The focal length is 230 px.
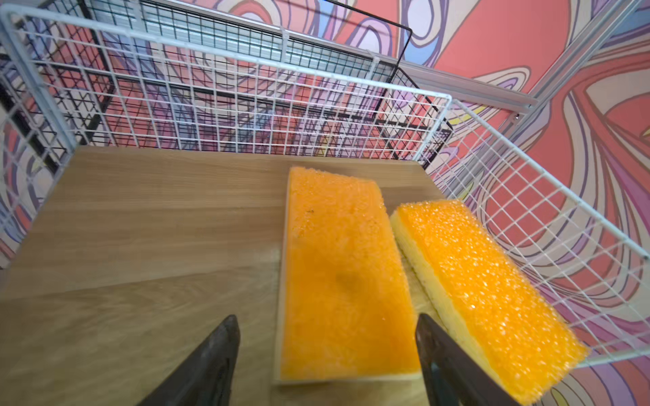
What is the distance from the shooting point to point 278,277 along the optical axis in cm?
12.9

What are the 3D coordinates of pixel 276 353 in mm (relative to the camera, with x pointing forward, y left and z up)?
(103, 23, -65)

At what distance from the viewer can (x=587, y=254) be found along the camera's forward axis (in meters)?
0.463

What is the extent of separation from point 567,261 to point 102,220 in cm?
74.9

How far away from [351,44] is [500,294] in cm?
36.3

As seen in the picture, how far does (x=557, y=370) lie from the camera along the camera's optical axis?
0.390 feet

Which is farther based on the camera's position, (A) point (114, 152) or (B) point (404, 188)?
(B) point (404, 188)

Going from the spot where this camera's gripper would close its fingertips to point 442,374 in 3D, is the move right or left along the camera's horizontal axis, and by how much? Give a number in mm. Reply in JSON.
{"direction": "right", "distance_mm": 39}

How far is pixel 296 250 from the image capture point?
0.412ft

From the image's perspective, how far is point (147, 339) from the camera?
0.313 ft

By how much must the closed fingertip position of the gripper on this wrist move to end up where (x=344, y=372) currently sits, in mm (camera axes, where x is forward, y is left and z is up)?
(4, -8, -19)

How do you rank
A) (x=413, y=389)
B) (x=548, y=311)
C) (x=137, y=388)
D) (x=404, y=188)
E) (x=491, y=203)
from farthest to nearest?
1. (x=491, y=203)
2. (x=404, y=188)
3. (x=548, y=311)
4. (x=413, y=389)
5. (x=137, y=388)

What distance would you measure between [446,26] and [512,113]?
0.315m

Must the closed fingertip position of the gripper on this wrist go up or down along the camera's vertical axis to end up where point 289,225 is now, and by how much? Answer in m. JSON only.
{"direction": "up", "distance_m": 0.036}

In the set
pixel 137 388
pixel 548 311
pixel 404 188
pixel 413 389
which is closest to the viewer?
pixel 137 388

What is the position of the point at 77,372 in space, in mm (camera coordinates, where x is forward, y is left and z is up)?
(84, 92, -60)

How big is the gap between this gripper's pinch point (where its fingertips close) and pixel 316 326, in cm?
1.3

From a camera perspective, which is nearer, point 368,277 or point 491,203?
point 368,277

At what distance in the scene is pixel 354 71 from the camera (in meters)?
0.337

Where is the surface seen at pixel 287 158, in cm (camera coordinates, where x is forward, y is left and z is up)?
(20.0, 3.5, 3.4)

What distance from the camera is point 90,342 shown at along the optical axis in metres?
0.090

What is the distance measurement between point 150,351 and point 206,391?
4.0 cm

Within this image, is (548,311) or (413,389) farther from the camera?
(548,311)

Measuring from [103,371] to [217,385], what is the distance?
47 millimetres

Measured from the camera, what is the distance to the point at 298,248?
0.416 ft

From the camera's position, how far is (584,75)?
46.3cm

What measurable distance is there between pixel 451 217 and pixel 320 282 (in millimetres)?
121
